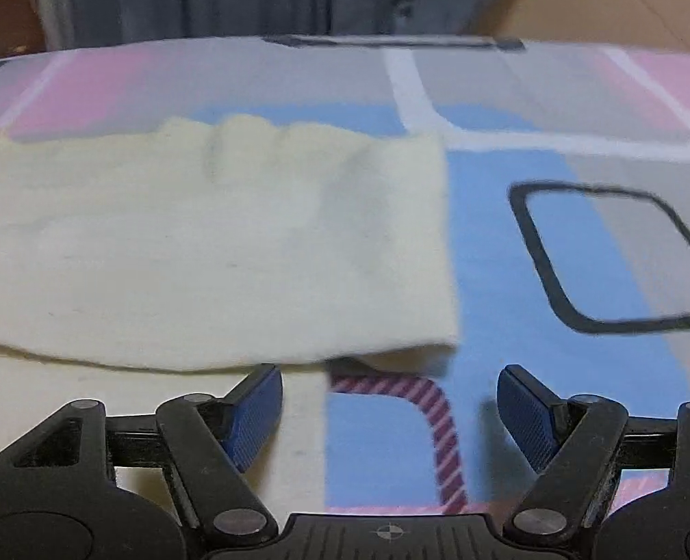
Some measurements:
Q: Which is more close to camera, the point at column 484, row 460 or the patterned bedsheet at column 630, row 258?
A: the point at column 484, row 460
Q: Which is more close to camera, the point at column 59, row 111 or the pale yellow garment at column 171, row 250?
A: the pale yellow garment at column 171, row 250
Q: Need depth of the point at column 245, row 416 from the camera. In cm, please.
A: approximately 10.9 centimetres
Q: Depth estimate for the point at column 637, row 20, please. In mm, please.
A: approximately 1092 millimetres
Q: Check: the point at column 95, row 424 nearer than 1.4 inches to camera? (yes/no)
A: no
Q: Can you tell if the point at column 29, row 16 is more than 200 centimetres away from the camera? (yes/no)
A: no
